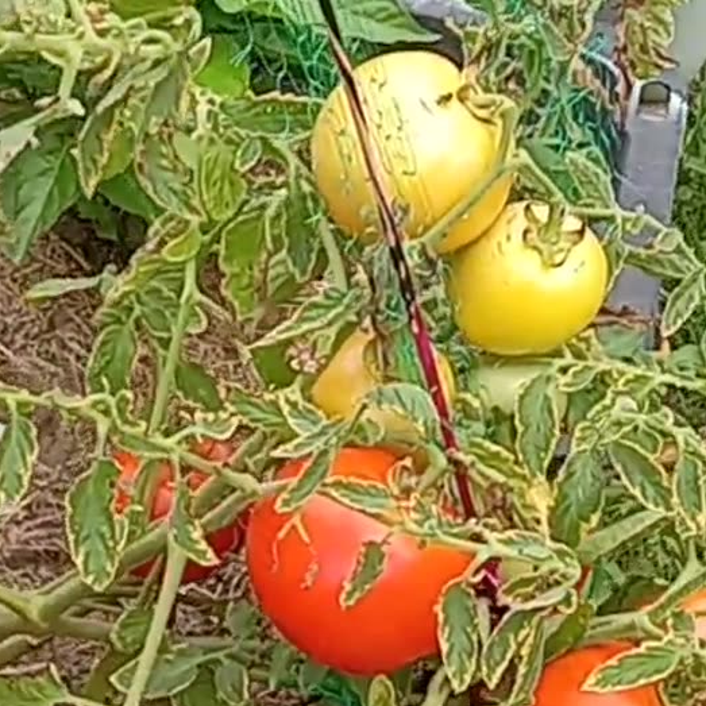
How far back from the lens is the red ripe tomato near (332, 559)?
roughly 110.9cm
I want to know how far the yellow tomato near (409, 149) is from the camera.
roughly 117.3cm
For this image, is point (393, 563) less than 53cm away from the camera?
no
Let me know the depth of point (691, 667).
roughly 112.5cm
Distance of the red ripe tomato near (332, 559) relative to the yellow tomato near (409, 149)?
roughly 15.7cm
